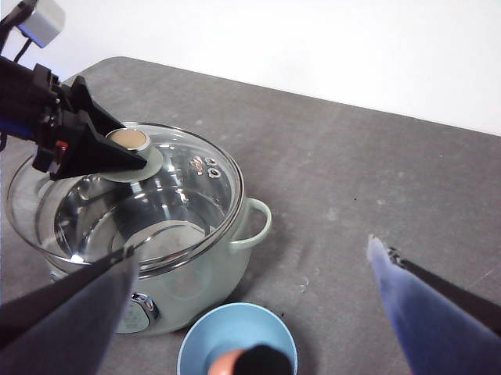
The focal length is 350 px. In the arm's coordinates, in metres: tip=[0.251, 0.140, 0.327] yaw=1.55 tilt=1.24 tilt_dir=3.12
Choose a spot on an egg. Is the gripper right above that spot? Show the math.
Egg: pixel (223, 363)
Where the gripper would land: below the picture
Offset right in the picture ≈ -0.030 m
Offset up in the picture ≈ 0.077 m
Picture right, in the arm's axes = (cos(yaw), sin(yaw)) = (cos(1.55), sin(1.55)) = (0.021, 1.000)
Picture up, in the arm's axes = (-sin(yaw), cos(yaw)) = (-1.000, 0.021)
Move = offset right · picture right + offset up · picture up = -0.030 · (0.021, 1.000) + 0.077 · (-1.000, 0.021) = (-0.078, -0.028) m
Target = tip + move = (0.251, 0.140) + (-0.078, -0.028) = (0.173, 0.112) m
Length of the move = √((-0.078)² + (-0.028)²) = 0.083 m
Lined up (within 0.02 m)? 0.083 ≥ 0.02, so no
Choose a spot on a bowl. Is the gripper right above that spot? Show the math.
Bowl: pixel (235, 324)
Where the gripper would land: below the picture
Offset right in the picture ≈ -0.020 m
Offset up in the picture ≈ 0.124 m
Picture right, in the arm's axes = (cos(yaw), sin(yaw)) = (cos(1.55), sin(1.55)) = (0.021, 1.000)
Picture up, in the arm's axes = (-sin(yaw), cos(yaw)) = (-1.000, 0.021)
Move = offset right · picture right + offset up · picture up = -0.020 · (0.021, 1.000) + 0.124 · (-1.000, 0.021) = (-0.124, -0.017) m
Target = tip + move = (0.251, 0.140) + (-0.124, -0.017) = (0.127, 0.123) m
Length of the move = √((-0.124)² + (-0.017)²) = 0.125 m
Lined up (within 0.02 m)? 0.125 ≥ 0.02, so no
